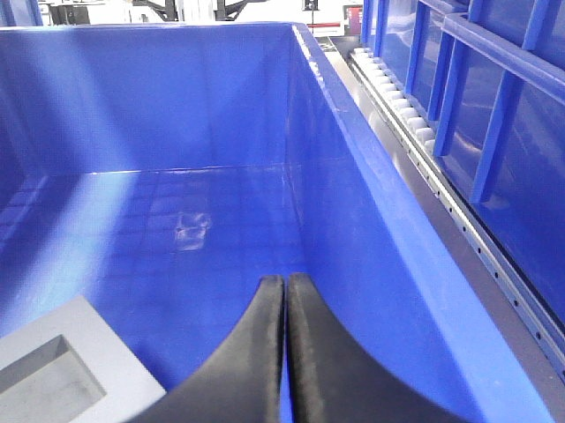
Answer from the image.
- Guess how far the point at x=224, y=141 is from the lens. Roughly is fine. Tell me briefly.
- About 53 centimeters from the camera.
- Is the point at x=77, y=192 less than 20 centimeters out from the lens? (Y/N)
- N.
- What is the depth value of the point at x=331, y=114? Roughly is fine. Answer in a sentence.
- It's roughly 28 centimeters from the lens.
